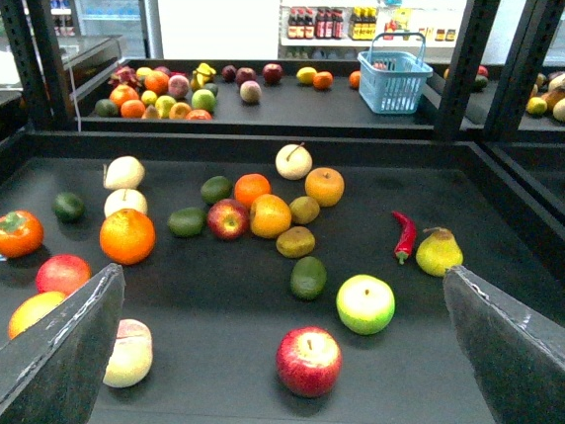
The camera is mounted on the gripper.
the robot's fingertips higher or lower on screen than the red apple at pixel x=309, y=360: Higher
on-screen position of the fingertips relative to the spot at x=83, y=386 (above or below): Above
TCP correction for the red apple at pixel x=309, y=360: Right 6.6 centimeters, then down 35.4 centimeters
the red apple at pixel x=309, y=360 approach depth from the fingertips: 24.0 centimeters
